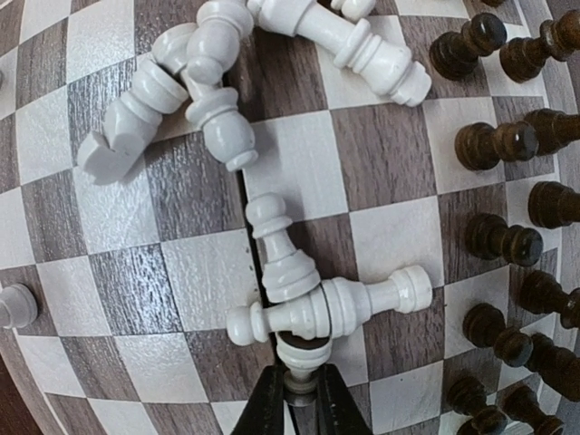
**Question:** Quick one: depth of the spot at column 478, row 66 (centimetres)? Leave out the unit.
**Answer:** 8.6

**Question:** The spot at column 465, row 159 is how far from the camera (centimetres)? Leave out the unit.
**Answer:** 8.6

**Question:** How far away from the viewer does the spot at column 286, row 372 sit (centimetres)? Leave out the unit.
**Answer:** 8.3

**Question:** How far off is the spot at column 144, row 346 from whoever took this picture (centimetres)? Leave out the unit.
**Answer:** 9.2

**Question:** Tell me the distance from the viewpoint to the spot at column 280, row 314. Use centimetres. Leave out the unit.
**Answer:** 8.0

